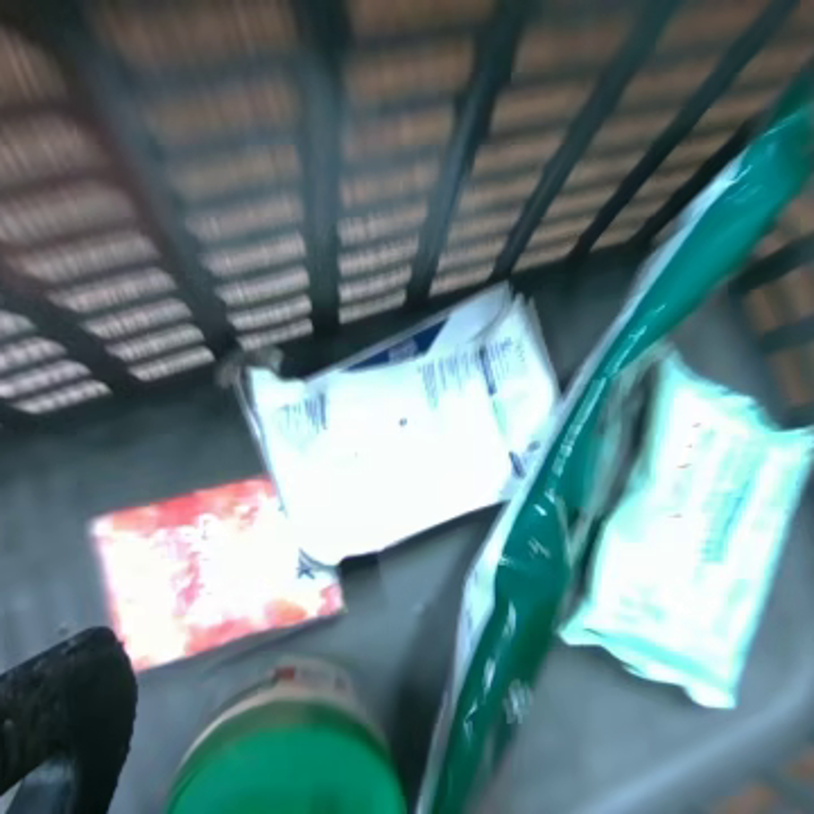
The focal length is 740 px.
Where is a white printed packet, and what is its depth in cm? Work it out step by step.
Location: (688, 546)
Opposite edges: (645, 677), (743, 395)
Size in pixels = √((743 − 645)² + (677 − 395)²) = 299 px
Actual size ≈ 12.6 cm
Distance from the camera = focal length × actual size / size in pixels = 740 × 12.6 / 299 = 31.2 cm
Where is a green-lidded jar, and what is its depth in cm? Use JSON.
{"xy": [288, 756], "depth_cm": 19.5}
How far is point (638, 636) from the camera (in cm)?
29.1
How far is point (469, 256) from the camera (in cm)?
26.5
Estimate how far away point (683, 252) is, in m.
0.197
